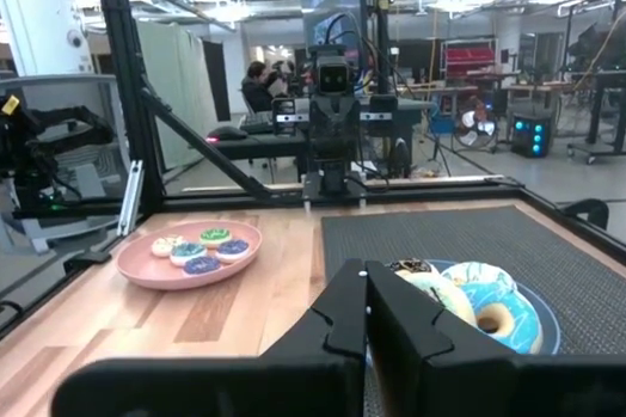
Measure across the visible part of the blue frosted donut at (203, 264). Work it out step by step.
Actual size ≈ 4.2 cm
Edge pixels: (184, 269), (217, 261)
Size in pixels = √((217 − 184)² + (269 − 261)²) = 34 px
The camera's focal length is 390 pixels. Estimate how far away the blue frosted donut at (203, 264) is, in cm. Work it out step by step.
Depth = focal length × actual size / size in pixels = 390 × 4.2 / 34 = 48.2 cm
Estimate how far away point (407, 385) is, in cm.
6.8
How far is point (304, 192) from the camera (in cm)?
77.3
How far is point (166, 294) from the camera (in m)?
0.476
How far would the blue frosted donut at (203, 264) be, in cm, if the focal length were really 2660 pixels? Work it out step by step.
Depth = focal length × actual size / size in pixels = 2660 × 4.2 / 34 = 328.6 cm
